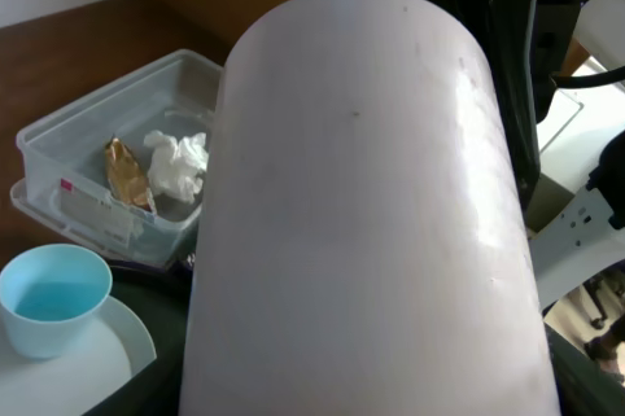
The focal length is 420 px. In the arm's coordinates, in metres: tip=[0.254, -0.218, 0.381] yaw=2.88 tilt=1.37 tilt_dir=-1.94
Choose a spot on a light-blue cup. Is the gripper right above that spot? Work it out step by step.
Light-blue cup: pixel (52, 298)
Where the gripper would land: (368, 333)
Gap right in the image: about -0.142 m
Gap up in the image: about 0.174 m
Image right, in the arm's axes = (cos(yaw), sin(yaw)) = (cos(2.88), sin(2.88)) = (-0.966, 0.259)
Image up, in the arm's axes = (-sin(yaw), cos(yaw)) = (-0.259, -0.966)
Move = gap right * image right + gap up * image up = -0.142 * (-0.966, 0.259) + 0.174 * (-0.259, -0.966) = (0.092, -0.205) m
Goal = tip + move = (0.254, -0.218) + (0.092, -0.205) = (0.346, -0.423) m
Distance to move = sqrt(0.092^2 + (-0.205)^2) = 0.225 m
Lined up (within 0.02 m)? 0.225 >= 0.02, so no
